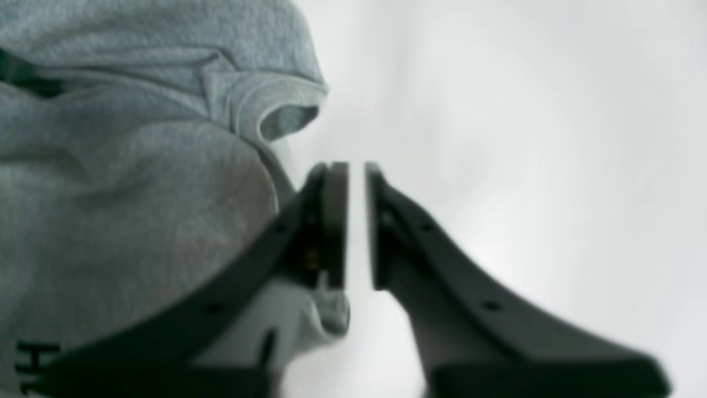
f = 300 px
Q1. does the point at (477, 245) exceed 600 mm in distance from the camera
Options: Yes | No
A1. No

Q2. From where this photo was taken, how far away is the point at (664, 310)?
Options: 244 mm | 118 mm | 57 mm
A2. 244 mm

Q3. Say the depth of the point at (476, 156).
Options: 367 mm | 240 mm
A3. 240 mm

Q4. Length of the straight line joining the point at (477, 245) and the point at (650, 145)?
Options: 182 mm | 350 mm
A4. 182 mm

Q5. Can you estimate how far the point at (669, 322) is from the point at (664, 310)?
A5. 11 mm

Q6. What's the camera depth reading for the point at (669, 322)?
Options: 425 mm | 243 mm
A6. 243 mm

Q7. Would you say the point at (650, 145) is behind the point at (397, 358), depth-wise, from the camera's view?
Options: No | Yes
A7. Yes

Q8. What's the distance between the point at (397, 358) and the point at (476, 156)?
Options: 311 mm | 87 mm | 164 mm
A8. 164 mm

